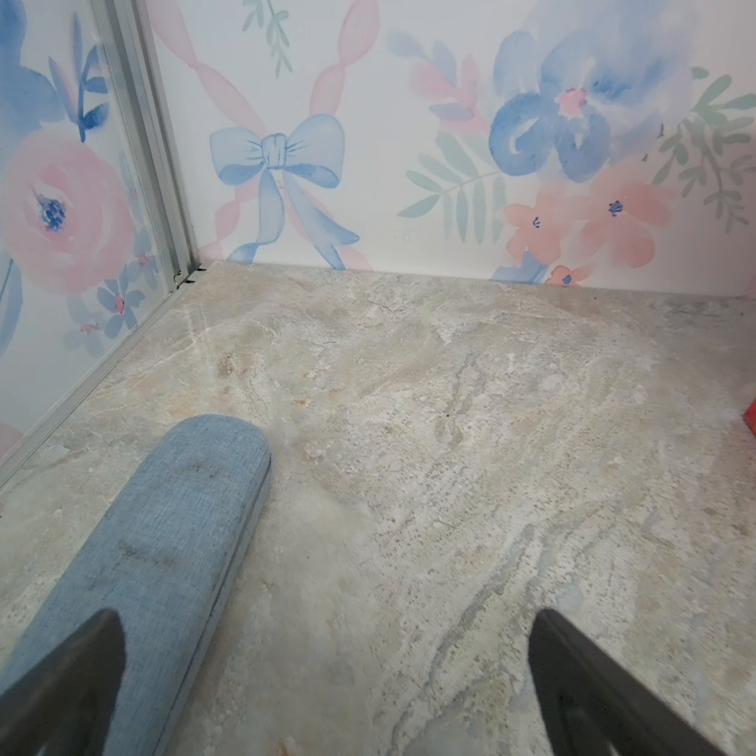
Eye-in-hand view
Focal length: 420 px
Query: Is the blue fabric case near [162, 556] on the gripper's line, within 1.7 inches?
Result: no
